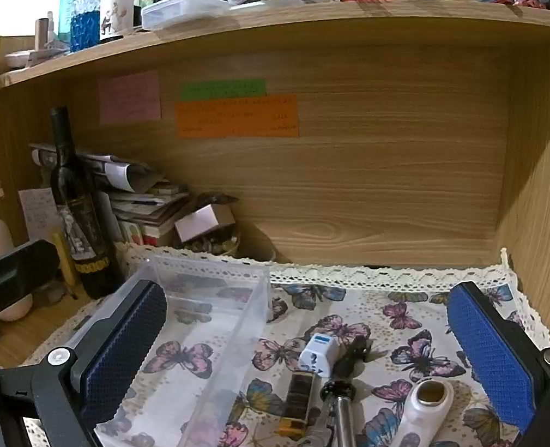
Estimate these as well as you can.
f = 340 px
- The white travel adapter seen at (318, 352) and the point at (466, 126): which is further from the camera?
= point at (466, 126)
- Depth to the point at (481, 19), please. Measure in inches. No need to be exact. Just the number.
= 8
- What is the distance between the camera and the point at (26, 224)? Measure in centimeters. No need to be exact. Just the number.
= 48
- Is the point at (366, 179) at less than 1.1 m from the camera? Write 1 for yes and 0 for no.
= 1
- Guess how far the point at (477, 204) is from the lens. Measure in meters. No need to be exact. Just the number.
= 0.45
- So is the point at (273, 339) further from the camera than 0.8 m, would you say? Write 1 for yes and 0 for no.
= 0
